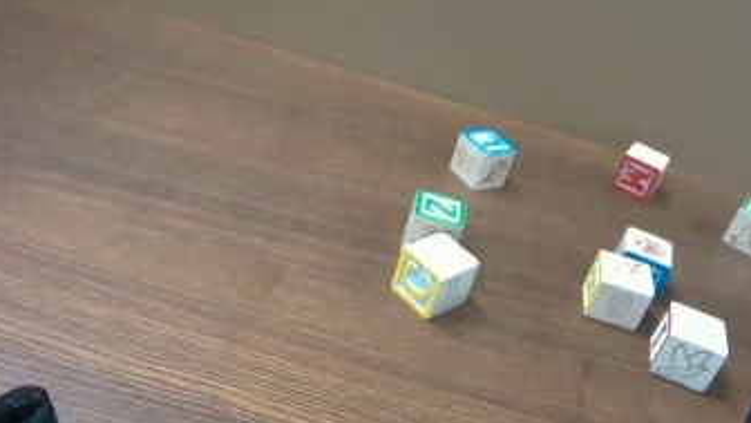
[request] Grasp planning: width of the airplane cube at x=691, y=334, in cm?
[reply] 3.6
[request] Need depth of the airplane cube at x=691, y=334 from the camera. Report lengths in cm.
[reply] 37.5
